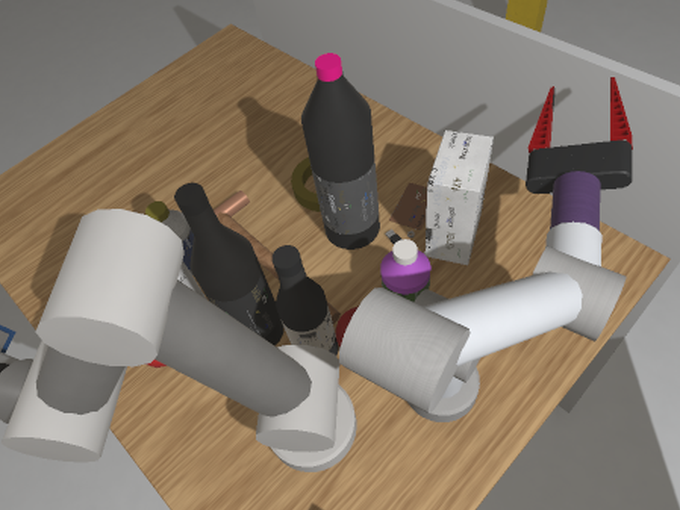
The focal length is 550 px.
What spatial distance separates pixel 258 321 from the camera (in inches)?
27.46

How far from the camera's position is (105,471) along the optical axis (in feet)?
5.024

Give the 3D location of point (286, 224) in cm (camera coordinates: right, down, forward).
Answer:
(-8.7, -5.0, 88.9)

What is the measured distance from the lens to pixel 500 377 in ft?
2.326

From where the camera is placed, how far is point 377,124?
0.997 m

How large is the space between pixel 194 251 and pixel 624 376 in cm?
137.4

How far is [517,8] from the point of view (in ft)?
6.685

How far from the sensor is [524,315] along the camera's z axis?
0.477 m

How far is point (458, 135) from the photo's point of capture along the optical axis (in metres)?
0.729

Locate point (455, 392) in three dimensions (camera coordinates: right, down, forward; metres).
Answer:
(0.138, 0.166, 0.662)

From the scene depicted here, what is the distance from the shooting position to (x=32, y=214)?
0.966 meters

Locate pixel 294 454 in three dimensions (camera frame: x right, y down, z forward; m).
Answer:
(-0.054, 0.237, 0.646)

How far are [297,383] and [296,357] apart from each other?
4.1cm

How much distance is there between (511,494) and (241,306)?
42.17 inches

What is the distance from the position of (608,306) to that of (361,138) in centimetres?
33.3

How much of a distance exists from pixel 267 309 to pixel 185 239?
0.188 m

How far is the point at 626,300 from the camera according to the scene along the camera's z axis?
0.751 metres
